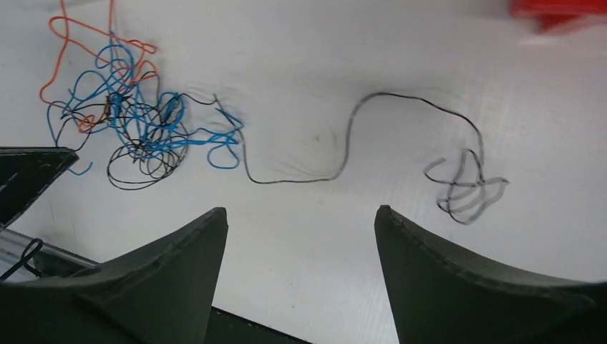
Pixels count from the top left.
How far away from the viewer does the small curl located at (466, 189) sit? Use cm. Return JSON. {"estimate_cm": 24.5}
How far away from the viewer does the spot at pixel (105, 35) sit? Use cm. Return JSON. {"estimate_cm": 32.1}
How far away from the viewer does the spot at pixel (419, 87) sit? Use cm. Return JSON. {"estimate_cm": 23.6}
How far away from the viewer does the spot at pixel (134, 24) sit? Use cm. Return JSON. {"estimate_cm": 30.6}
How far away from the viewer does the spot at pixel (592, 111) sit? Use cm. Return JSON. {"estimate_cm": 20.4}
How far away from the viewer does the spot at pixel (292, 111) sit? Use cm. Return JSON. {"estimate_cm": 27.6}
